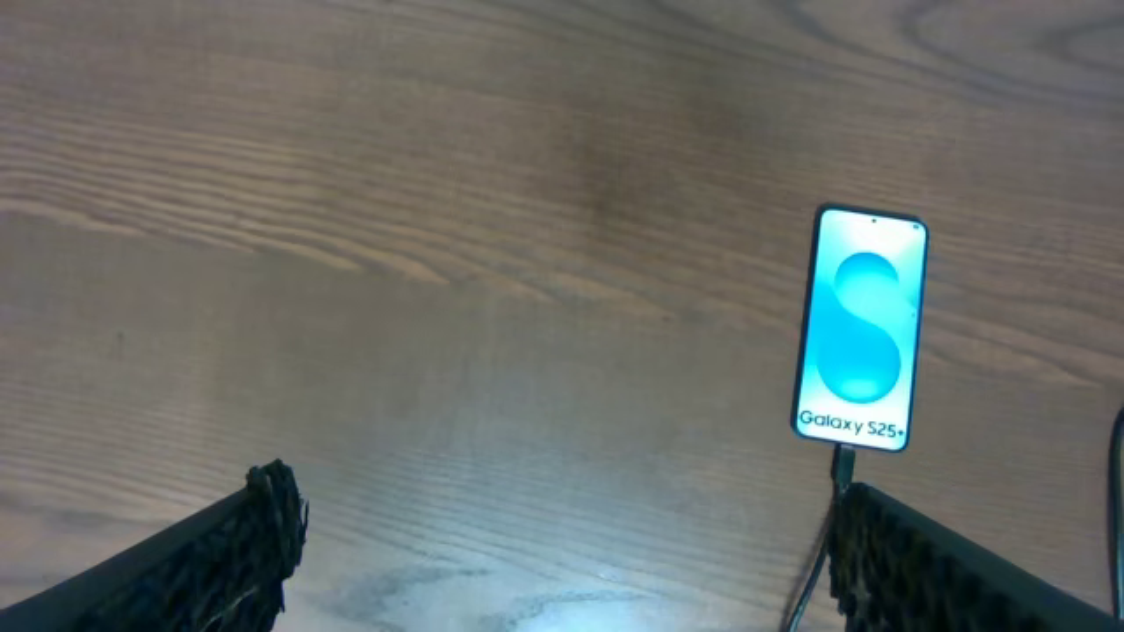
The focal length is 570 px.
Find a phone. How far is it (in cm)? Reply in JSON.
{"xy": [864, 295], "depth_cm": 38.0}
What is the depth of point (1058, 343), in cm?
38.4
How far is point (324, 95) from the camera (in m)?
0.41
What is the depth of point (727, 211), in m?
0.40
